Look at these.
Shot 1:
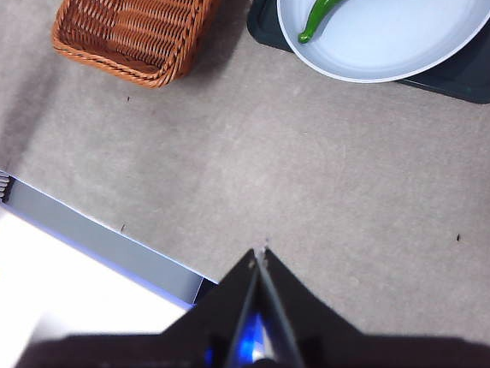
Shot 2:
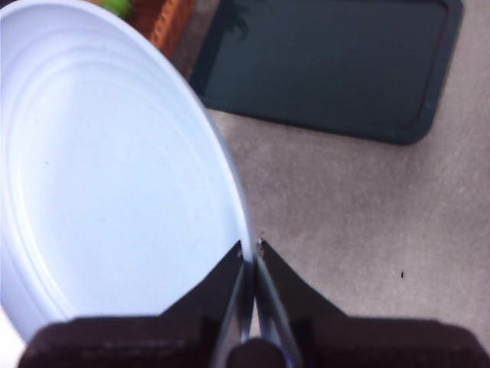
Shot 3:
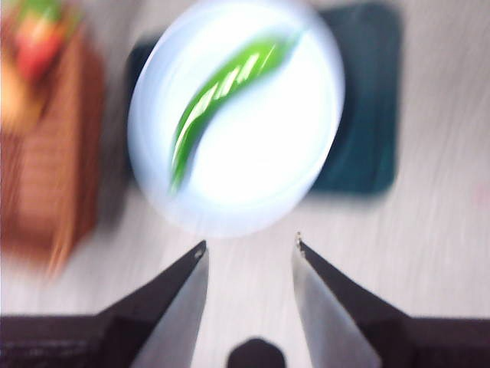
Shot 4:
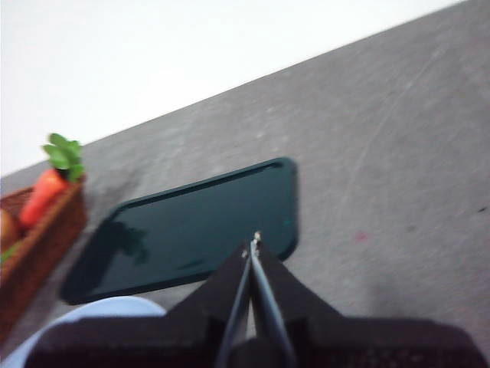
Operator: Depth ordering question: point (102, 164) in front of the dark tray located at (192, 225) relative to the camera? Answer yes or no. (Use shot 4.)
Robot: No
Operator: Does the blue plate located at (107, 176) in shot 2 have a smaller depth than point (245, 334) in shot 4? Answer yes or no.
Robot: No
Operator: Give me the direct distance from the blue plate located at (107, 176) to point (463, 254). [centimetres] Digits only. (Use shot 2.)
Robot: 27.7
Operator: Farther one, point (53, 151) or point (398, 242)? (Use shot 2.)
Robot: point (398, 242)
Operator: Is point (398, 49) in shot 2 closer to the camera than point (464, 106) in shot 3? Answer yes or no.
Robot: No
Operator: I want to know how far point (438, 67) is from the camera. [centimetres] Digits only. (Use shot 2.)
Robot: 32.4
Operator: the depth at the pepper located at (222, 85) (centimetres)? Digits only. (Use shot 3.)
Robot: 28.7
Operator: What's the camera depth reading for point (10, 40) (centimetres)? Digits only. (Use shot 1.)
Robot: 59.2
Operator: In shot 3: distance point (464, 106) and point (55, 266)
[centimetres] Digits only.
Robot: 37.0
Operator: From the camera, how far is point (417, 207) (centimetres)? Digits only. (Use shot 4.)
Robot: 28.3
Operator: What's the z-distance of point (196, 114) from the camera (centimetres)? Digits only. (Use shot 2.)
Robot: 11.8
